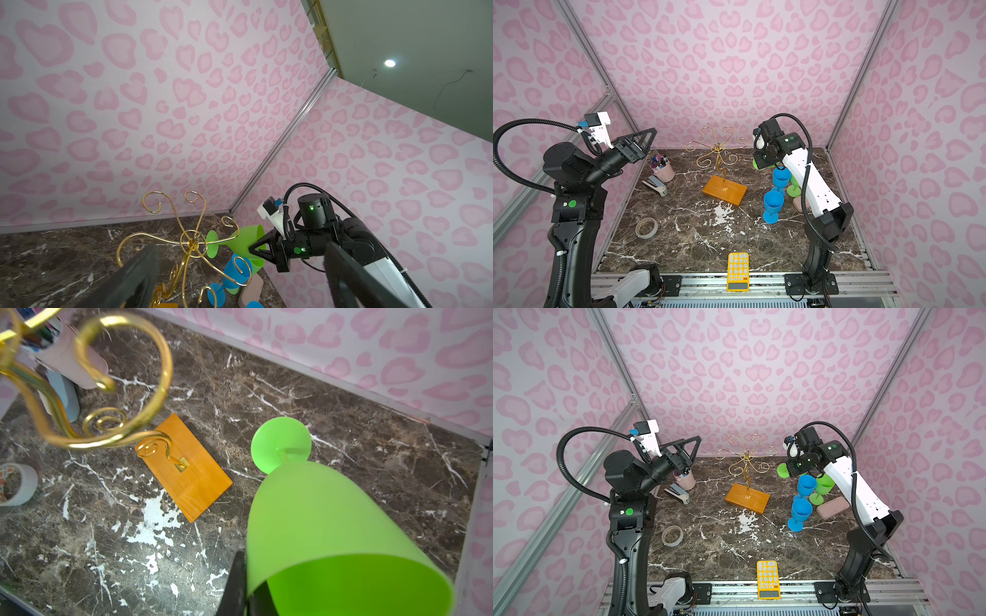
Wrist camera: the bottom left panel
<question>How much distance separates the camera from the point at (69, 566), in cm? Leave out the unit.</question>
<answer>37.7</answer>
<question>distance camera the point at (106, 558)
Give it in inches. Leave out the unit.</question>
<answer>14.8</answer>
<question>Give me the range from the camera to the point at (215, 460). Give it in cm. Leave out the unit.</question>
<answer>40.5</answer>
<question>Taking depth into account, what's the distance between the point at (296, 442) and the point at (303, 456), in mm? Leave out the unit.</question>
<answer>21</answer>
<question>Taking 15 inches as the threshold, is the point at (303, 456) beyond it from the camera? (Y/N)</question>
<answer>N</answer>
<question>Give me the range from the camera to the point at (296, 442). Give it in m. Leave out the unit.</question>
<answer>0.210</answer>
